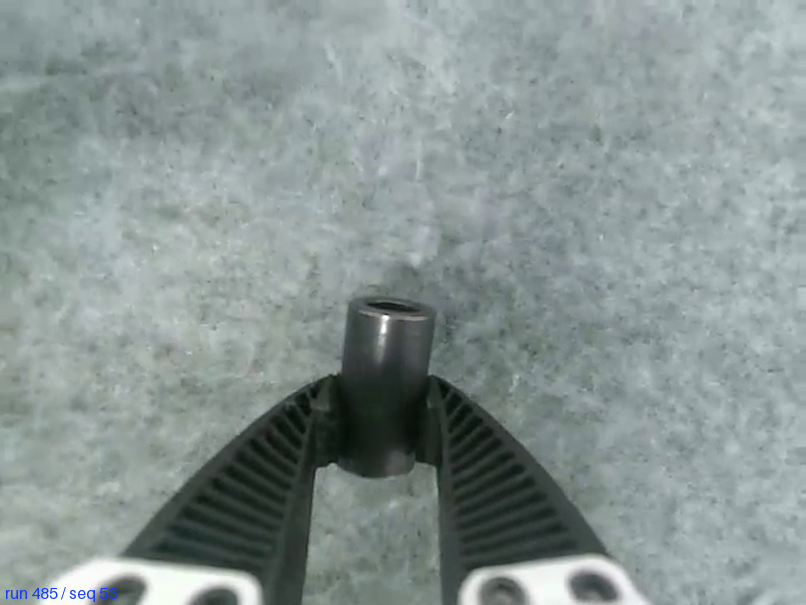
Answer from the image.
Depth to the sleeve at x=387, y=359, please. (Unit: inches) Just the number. 4.7
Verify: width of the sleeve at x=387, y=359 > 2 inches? No
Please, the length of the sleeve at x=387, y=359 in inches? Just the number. 1.6
